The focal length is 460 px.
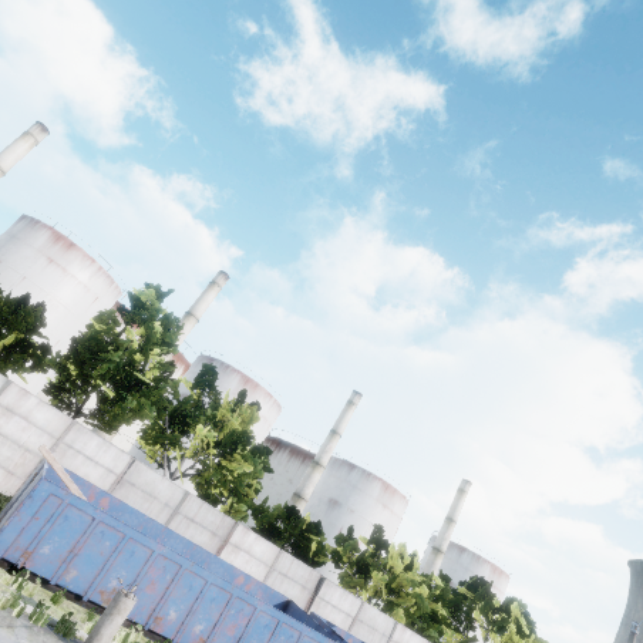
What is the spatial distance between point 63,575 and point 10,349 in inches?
518

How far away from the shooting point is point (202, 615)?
13.4 meters

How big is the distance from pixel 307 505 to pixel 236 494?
123ft

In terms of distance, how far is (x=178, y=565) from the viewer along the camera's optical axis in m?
13.2

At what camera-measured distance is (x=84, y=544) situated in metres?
12.1

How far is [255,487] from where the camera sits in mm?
29533

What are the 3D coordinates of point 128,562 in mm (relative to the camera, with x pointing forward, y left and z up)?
(12553, 5551, -6950)

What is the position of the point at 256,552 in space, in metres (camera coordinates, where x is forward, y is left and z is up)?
(21.50, 3.18, -11.27)

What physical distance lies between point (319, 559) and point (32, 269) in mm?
38662

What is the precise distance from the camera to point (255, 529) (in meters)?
28.3

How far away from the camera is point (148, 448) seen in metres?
25.0

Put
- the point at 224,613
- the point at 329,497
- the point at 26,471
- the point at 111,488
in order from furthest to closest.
the point at 329,497 > the point at 111,488 > the point at 26,471 > the point at 224,613

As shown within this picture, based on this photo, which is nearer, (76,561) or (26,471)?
(76,561)

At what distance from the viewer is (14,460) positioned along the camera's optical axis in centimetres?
1714

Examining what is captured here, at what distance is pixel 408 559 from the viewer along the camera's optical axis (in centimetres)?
2863

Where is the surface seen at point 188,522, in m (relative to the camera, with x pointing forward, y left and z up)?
(19.99, 6.06, -9.17)

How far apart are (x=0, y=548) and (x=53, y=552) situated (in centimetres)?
124

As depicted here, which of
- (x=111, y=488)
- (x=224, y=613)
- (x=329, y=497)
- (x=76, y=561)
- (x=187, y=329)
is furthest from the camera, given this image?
(x=329, y=497)

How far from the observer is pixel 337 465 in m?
64.4

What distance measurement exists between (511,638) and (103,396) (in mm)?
33706

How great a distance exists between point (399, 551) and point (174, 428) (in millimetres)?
16153
